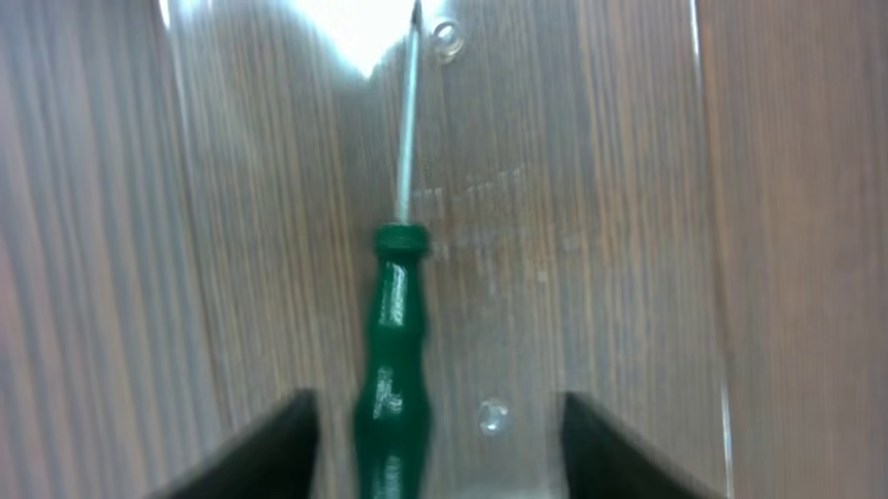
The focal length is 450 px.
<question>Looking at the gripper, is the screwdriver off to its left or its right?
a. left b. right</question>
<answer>a. left</answer>
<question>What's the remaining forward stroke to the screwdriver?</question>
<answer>2.3 cm</answer>
